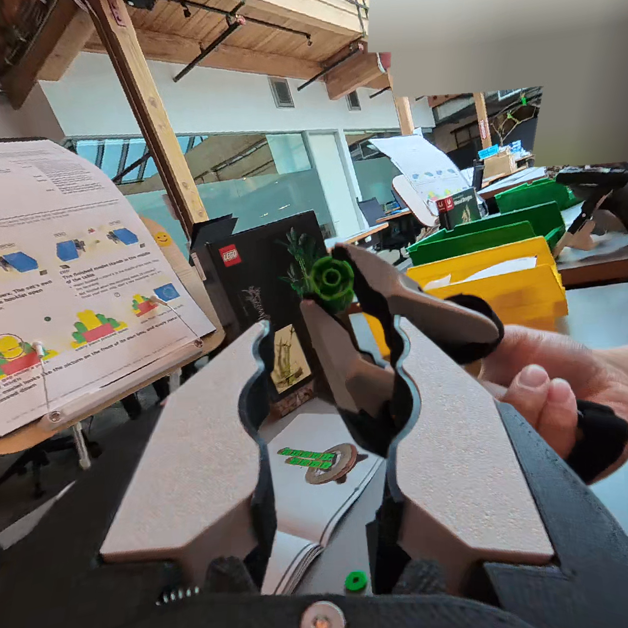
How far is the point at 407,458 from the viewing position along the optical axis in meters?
0.07

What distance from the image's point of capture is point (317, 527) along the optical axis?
0.32 m

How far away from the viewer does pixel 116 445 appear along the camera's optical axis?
0.269ft

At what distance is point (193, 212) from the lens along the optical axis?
3.37 m

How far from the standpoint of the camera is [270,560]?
0.956 feet

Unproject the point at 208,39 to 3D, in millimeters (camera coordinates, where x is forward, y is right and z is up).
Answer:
(5366, -1284, 3357)

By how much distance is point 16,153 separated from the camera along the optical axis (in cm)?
60.6

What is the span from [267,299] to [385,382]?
414mm

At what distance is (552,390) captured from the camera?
0.548 ft

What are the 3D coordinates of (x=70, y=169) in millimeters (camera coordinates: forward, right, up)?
(601, -343, 198)

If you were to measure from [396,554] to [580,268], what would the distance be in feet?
2.24

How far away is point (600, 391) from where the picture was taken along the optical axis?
0.20m

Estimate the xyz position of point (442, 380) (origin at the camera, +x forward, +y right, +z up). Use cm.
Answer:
(9.7, 3.3, -1.8)

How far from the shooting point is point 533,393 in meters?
0.17
